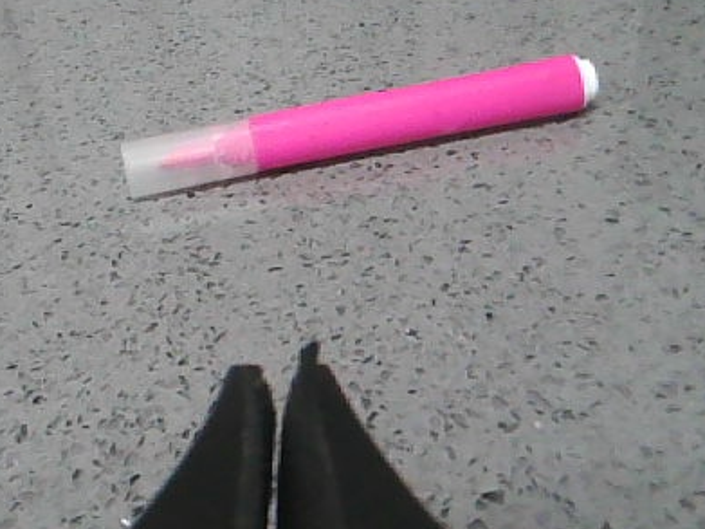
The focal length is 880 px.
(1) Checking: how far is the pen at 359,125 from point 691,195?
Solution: 8.1 cm
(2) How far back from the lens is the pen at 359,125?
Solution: 23.2 cm
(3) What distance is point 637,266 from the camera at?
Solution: 19.6 cm
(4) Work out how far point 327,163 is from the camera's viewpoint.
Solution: 23.7 cm
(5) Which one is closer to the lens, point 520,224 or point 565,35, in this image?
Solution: point 520,224
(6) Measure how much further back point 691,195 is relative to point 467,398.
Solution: 4.2 cm
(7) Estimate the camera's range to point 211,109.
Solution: 26.5 cm
